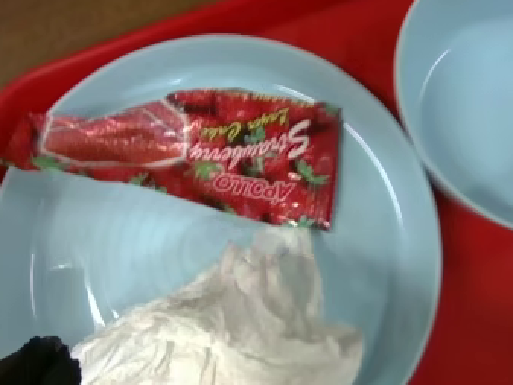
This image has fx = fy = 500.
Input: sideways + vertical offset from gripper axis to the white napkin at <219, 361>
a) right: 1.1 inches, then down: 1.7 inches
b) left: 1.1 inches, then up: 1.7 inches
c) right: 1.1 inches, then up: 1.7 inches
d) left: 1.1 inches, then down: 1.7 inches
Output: d
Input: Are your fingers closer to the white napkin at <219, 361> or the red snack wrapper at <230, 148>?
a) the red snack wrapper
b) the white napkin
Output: b
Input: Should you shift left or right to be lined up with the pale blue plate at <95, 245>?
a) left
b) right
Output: a
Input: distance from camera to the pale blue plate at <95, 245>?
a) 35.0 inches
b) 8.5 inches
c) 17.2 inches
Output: b
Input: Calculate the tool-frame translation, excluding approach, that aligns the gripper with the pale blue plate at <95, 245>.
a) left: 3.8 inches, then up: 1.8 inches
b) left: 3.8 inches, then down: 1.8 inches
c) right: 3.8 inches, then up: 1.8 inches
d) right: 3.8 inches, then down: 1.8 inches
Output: b
